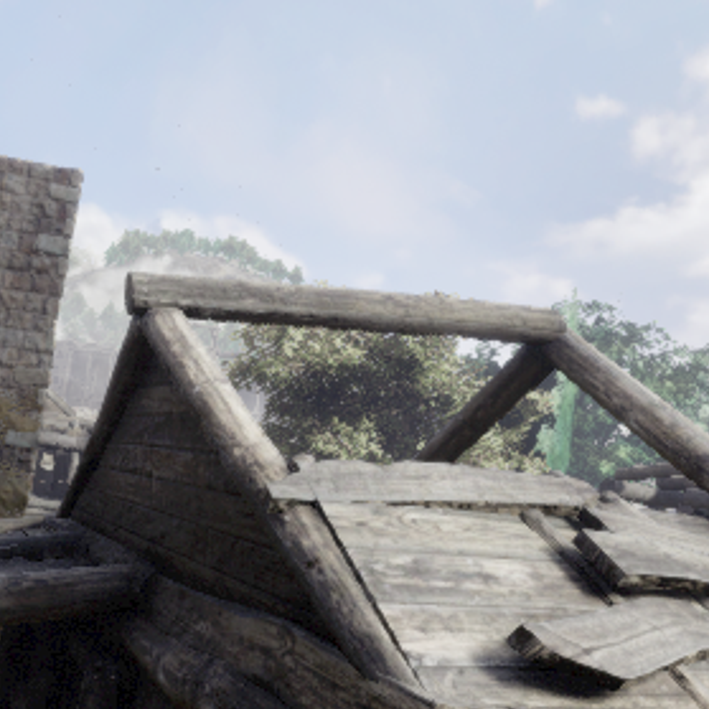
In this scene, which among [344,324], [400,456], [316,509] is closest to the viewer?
[316,509]

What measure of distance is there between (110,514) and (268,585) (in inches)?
161

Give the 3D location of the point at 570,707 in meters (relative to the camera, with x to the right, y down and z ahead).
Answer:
(1.06, 1.82, 4.45)

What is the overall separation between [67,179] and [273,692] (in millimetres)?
14571

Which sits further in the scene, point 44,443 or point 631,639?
point 44,443

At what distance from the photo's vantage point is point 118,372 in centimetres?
834

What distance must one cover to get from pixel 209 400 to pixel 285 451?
948 inches

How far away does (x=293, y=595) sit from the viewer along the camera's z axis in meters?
5.17

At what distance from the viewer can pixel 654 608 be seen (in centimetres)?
549

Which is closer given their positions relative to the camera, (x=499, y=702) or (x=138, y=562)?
(x=499, y=702)

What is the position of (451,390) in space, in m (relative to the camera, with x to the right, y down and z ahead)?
(2.92, 1.17, 27.72)

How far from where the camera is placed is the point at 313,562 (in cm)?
493

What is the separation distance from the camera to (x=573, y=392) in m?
34.8

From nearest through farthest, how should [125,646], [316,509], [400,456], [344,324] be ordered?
[316,509] → [125,646] → [344,324] → [400,456]

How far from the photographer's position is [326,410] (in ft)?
93.3

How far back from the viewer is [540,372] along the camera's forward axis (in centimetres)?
1023

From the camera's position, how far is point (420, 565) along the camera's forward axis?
511 centimetres

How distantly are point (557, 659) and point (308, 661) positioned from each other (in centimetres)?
137

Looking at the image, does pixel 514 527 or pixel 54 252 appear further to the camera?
pixel 54 252

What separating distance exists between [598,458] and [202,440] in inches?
1184

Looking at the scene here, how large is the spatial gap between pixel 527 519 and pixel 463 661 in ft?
6.37

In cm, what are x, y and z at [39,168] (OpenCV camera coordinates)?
(-688, -403, 1673)

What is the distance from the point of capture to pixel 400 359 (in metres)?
26.6
